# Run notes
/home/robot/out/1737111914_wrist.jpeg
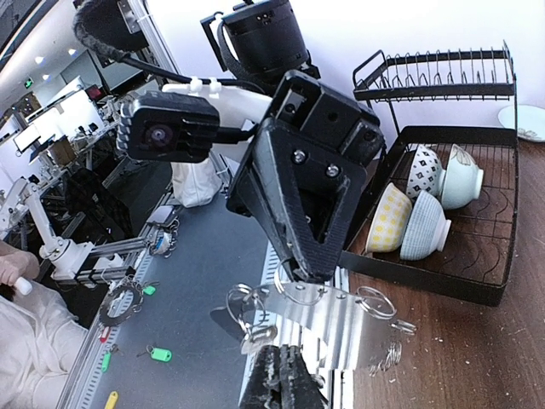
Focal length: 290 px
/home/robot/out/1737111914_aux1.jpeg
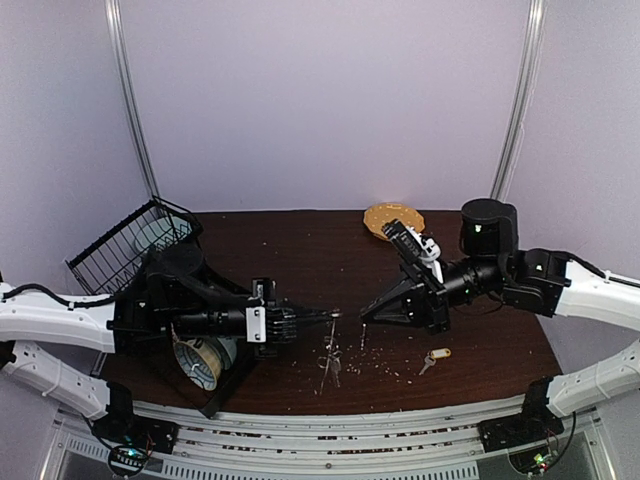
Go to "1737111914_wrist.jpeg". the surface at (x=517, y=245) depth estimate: 13.9 inches
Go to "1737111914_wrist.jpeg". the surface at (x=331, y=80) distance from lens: 25.9 inches
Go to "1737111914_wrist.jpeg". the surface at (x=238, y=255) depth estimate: 23.4 inches
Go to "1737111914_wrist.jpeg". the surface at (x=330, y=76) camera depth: 25.5 inches
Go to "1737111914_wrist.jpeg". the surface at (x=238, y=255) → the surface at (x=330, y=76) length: 18.5 inches
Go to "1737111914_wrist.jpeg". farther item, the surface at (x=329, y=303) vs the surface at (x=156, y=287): The surface at (x=156, y=287)
